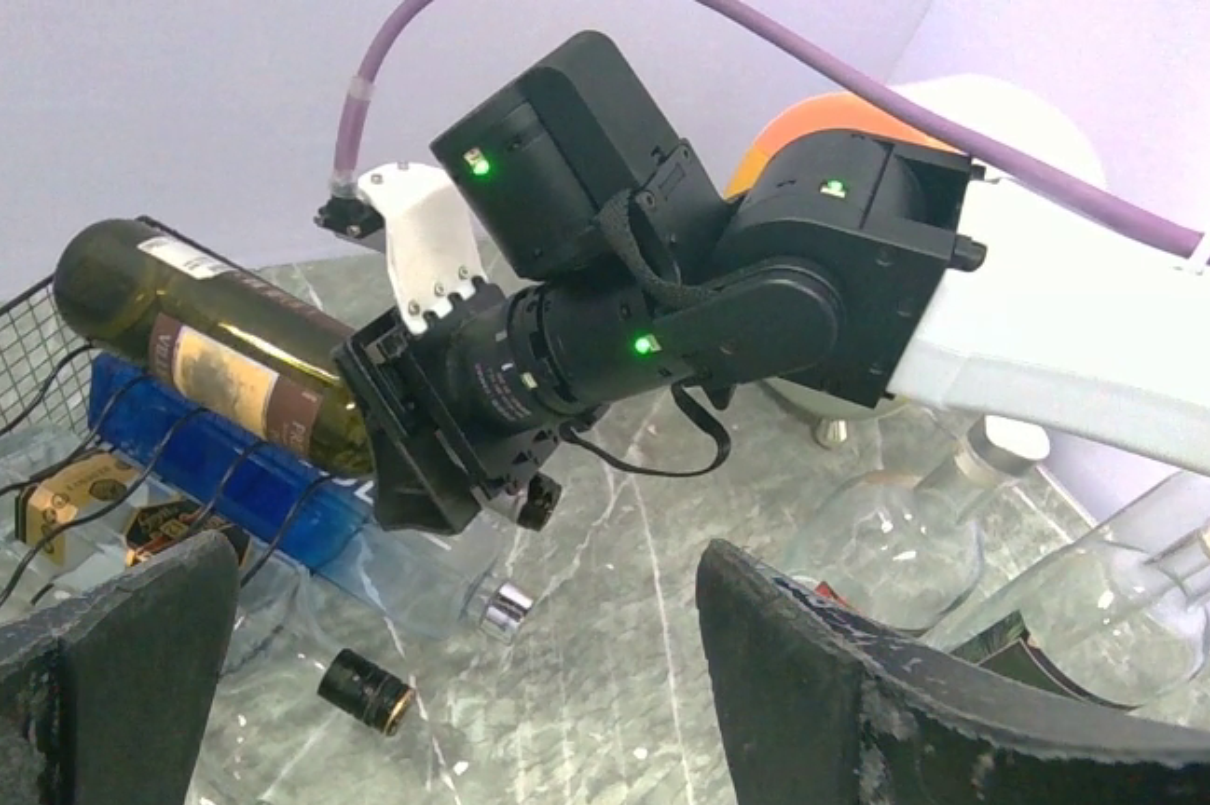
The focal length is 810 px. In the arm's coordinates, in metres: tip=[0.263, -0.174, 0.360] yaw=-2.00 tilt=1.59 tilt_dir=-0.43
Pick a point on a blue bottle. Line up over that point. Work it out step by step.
Blue bottle: pixel (204, 481)
Where the gripper would land: below the image
Error right in the image: about -0.116 m
Error up in the image: about 0.218 m
Image right, in the arm's axes = (cos(yaw), sin(yaw)) = (cos(-2.00), sin(-2.00)) = (-0.416, -0.909)
Image up, in the arm's axes = (-sin(yaw), cos(yaw)) = (0.909, -0.416)
Move = error right * image right + error up * image up = -0.116 * (-0.416, -0.909) + 0.218 * (0.909, -0.416) = (0.246, 0.015) m
Goal = tip + move = (0.263, -0.174) + (0.246, 0.015) = (0.509, -0.159) m
Distance to move = sqrt(0.246^2 + 0.015^2) = 0.246 m
Lined up already (within 0.02 m)? 0.246 >= 0.02, so no
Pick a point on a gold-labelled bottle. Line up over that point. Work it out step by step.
Gold-labelled bottle: pixel (82, 494)
Where the gripper would land: below the image
Error right in the image: about -0.171 m
Error up in the image: about 0.181 m
Image right, in the arm's axes = (cos(yaw), sin(yaw)) = (cos(-2.00), sin(-2.00)) = (-0.416, -0.909)
Image up, in the arm's axes = (-sin(yaw), cos(yaw)) = (0.909, -0.416)
Move = error right * image right + error up * image up = -0.171 * (-0.416, -0.909) + 0.181 * (0.909, -0.416) = (0.236, 0.080) m
Goal = tip + move = (0.263, -0.174) + (0.236, 0.080) = (0.499, -0.094) m
Distance to move = sqrt(0.236^2 + 0.080^2) = 0.249 m
Lined up already (within 0.02 m)? 0.249 >= 0.02, so no
